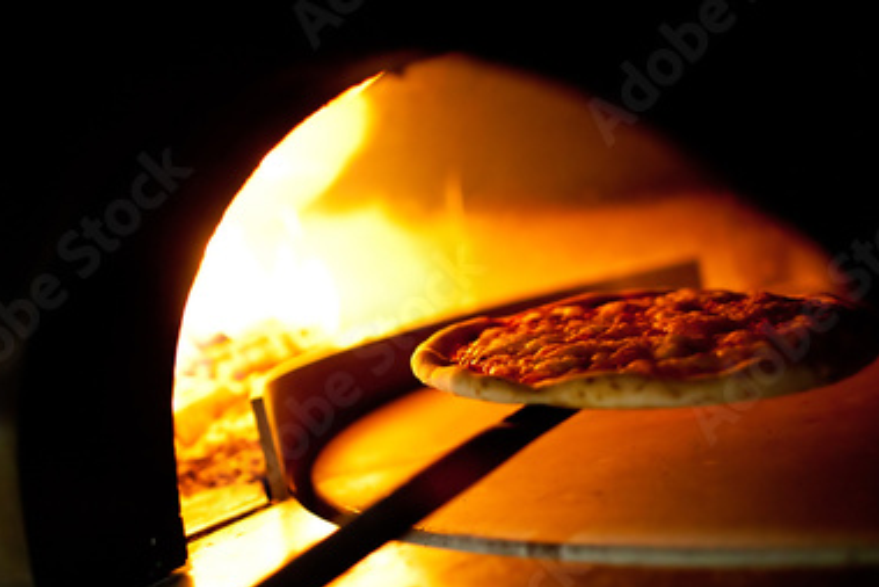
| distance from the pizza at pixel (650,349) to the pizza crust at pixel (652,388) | 88 millimeters |
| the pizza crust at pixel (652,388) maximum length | 287 millimeters |
